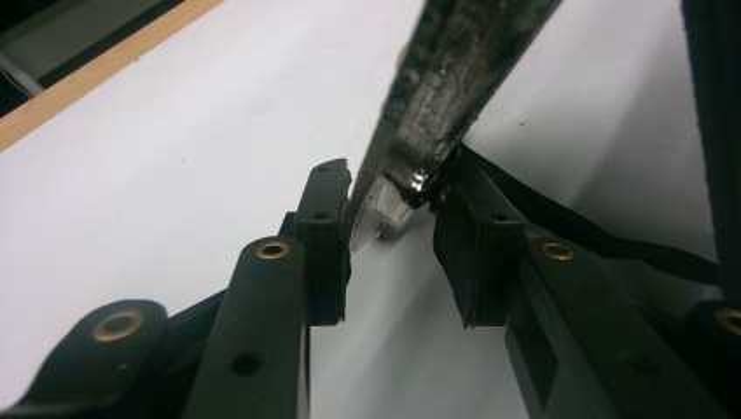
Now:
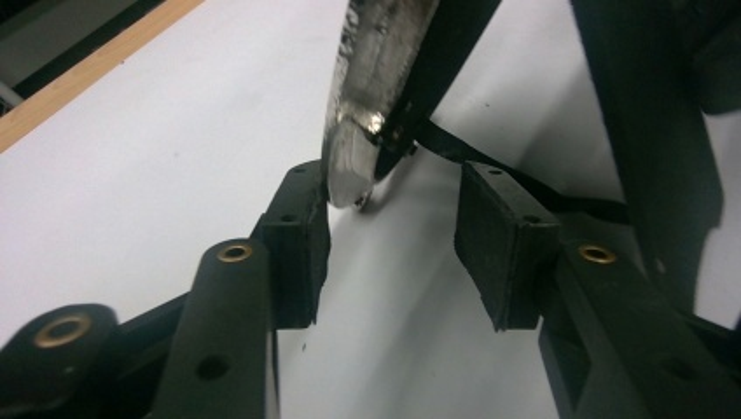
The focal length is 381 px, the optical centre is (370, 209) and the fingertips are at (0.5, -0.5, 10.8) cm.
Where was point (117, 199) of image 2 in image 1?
[120, 203]
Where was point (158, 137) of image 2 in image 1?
[166, 139]
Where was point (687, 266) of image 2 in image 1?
out of view
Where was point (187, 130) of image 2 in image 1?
[197, 133]
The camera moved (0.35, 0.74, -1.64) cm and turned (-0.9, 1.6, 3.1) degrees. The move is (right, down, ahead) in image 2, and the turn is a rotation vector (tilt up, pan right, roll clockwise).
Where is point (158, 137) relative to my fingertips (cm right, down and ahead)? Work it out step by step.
Same point in image 1: (166, 139)
Lens distortion: small
Without the rotation = (166, 139) rotated by (0.9, -1.6, -3.1) degrees = (148, 143)
Shift in x = 148 - 158 = -10 px
Pixels from centre = 148 - 370 = -222 px
Depth = (focal length * move right - pixels from centre * move ahead) / shift = (381 * 0.35 - (-222) * (-1.64)) / (-10) = (133.35 - 364.08) / (-10) = -230.73 / (-10) = 23.1 cm
Right of the camera: about -13.0 cm
Down from the camera: about -4.5 cm
Offset = (right, down, depth) - fingertips = (-13.0, -4.5, 23.1) - (0.5, -0.5, 10.8) = (-13.5, -4.0, 12.3) cm
Between the fingers? no
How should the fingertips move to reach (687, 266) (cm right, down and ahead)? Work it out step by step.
Same point in image 1: out of view, so can't triangulate
Depth by eye: about 10.5 cm
Right of the camera = (x - centre x) * depth / focal length = (687 - 370) * 10.5 / 381 = 8.7 cm
Down from the camera = (y - centre y) * depth / focal length = (266 - 209) * 10.5 / 381 = 1.6 cm
Offset = (right, down, depth) - fingertips = (8.7, 1.6, 10.5) - (0.5, -0.5, 10.8) = (8.2, 2.1, -0.3) cm
Between the fingers? no
